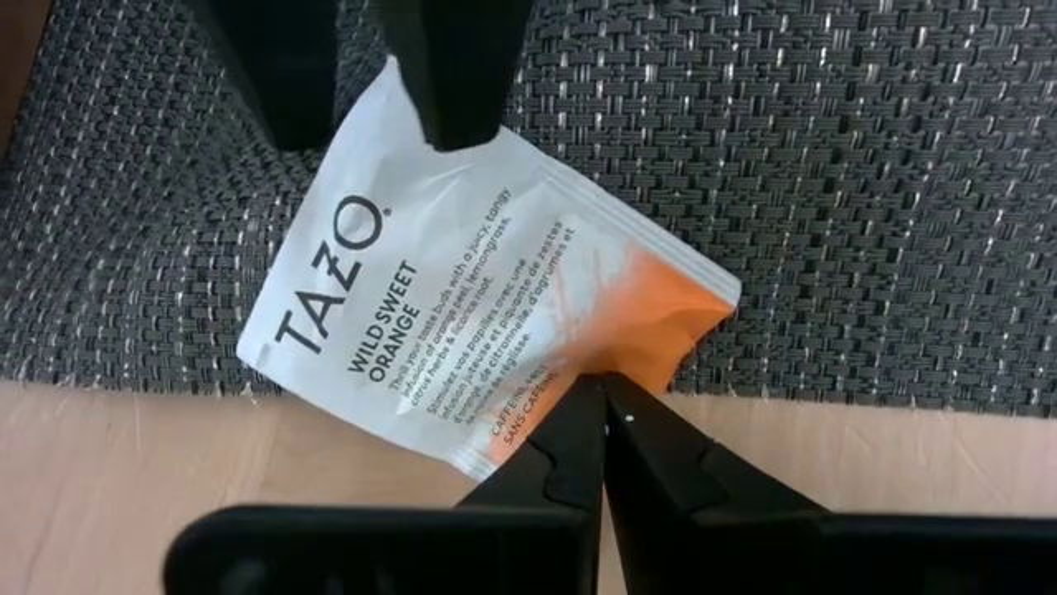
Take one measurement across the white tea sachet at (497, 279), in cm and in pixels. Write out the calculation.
Real size ~ 7.0 cm
Endpoints: (395, 444), (568, 167)
Size in the image = sqrt((568 - 395)**2 + (444 - 167)**2) = 327 px
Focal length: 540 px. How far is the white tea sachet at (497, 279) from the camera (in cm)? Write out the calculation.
Depth = focal length * real size / size in the image = 540 * 7.0 / 327 = 11.6 cm
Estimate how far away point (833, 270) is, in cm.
11.4
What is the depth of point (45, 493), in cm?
12.5
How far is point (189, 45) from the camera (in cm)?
14.2
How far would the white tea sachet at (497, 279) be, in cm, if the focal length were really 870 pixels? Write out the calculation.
Depth = focal length * real size / size in the image = 870 * 7.0 / 327 = 18.6 cm
